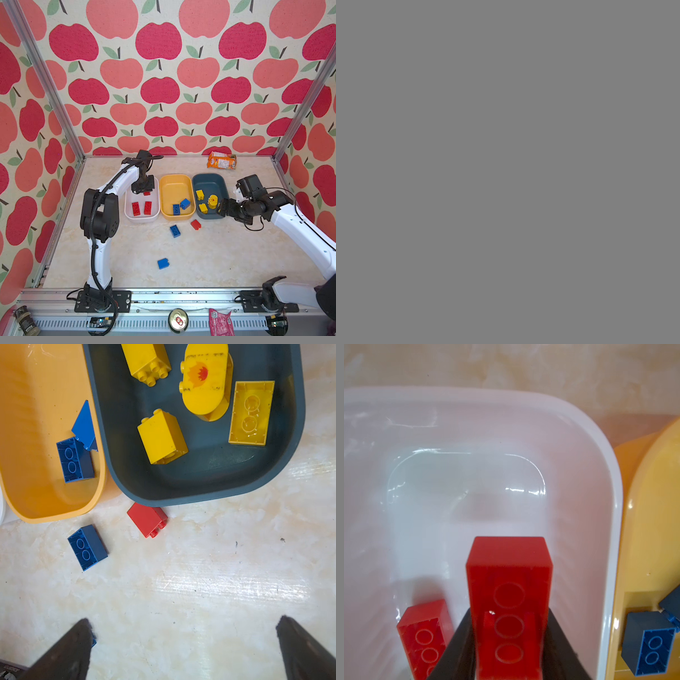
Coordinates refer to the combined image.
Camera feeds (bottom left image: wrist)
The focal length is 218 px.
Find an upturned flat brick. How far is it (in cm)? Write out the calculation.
Position in the image: (250, 413)
Edge pixels: (233, 410), (269, 414)
Size in the image = sqrt((269 - 233)^2 + (414 - 410)^2) = 36 px
Actual size ≈ 3.1 cm
Distance from the camera = focal length * actual size / size in the image = 218 * 3.1 / 36 = 18.8 cm
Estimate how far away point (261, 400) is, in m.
0.184
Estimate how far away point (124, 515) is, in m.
0.285
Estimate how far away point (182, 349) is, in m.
0.224
